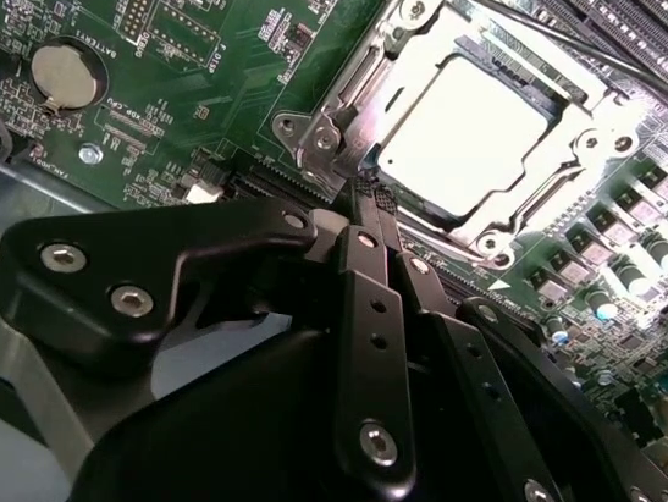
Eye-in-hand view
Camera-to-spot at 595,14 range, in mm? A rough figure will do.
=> Approx. 132 mm.
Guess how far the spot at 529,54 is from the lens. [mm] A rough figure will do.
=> Approx. 141 mm.
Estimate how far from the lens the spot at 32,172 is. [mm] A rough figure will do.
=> Approx. 167 mm.
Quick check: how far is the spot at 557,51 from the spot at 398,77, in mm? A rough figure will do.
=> Approx. 47 mm.
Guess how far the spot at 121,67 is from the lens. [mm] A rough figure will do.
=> Approx. 148 mm.
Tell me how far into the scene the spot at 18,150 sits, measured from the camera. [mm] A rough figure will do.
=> Approx. 158 mm.
